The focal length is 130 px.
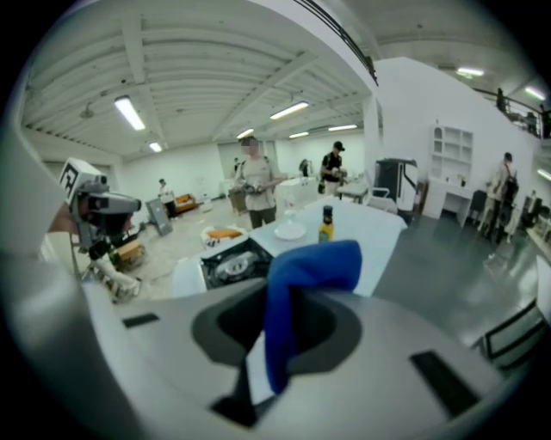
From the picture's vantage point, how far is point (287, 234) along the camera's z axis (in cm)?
60.9

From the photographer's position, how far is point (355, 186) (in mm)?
2291

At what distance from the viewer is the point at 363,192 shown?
1.941 meters

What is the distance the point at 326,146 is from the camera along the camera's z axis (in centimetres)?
558.6

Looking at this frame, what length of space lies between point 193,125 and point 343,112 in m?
4.701

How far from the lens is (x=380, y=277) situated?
34.5 centimetres

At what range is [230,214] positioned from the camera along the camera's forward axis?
3858 millimetres

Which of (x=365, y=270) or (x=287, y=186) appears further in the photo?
(x=287, y=186)

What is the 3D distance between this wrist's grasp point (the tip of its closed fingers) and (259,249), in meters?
0.321

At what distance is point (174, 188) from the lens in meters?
4.508

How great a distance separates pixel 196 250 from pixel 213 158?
4734 millimetres

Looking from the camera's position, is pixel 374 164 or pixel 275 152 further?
pixel 275 152

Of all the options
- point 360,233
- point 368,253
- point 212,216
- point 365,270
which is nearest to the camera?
point 365,270

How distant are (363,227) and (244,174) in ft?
4.468

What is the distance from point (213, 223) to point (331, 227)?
3.598 m

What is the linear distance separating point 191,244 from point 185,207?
2.907 meters

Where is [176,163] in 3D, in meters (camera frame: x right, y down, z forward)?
(-4.331, -2.184, 4.326)

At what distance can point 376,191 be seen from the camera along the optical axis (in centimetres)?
183.0

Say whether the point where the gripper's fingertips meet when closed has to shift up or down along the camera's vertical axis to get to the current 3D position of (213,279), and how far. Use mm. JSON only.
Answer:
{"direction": "down", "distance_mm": 131}

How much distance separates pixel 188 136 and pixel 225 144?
6.530ft

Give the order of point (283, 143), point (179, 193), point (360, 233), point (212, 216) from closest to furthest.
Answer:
point (360, 233)
point (212, 216)
point (179, 193)
point (283, 143)

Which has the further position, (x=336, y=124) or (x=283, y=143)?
(x=283, y=143)

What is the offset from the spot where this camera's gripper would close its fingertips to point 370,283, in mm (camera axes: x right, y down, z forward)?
(293, 160, 222)

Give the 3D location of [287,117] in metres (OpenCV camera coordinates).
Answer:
(0.251, -3.301, 3.694)

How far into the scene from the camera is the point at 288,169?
6.816 metres

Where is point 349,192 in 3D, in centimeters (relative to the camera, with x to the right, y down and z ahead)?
(120.1, -41.0, 205.3)

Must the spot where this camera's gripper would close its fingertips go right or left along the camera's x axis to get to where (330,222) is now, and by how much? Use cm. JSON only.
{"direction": "right", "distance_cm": 16.8}
